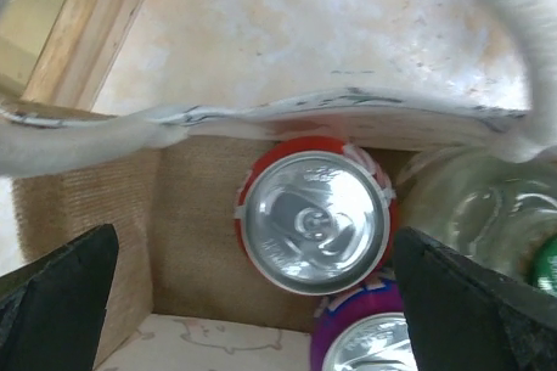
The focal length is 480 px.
More than 1.1 inches wide: is that true of the red can at (314, 207)? True or false?
True

What's the distance to the red can at (314, 207) from the camera position?
Around 6.9 inches

